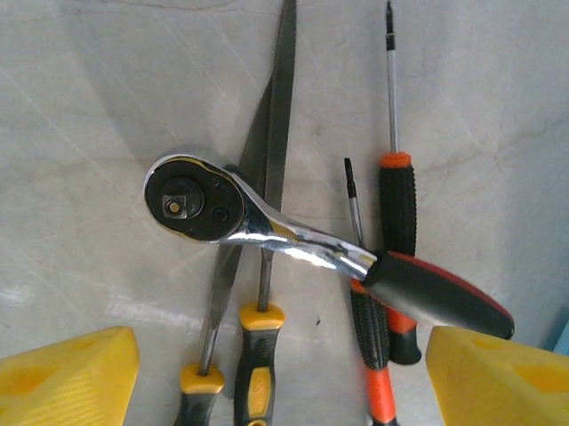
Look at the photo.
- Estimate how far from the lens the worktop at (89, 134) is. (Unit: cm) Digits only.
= 10.4
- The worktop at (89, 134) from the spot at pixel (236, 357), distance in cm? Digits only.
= 10.0
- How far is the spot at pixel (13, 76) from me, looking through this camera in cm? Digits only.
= 9.5
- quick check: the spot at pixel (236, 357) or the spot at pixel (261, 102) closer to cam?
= spot at pixel (261, 102)
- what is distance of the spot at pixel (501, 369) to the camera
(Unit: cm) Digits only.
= 6.7
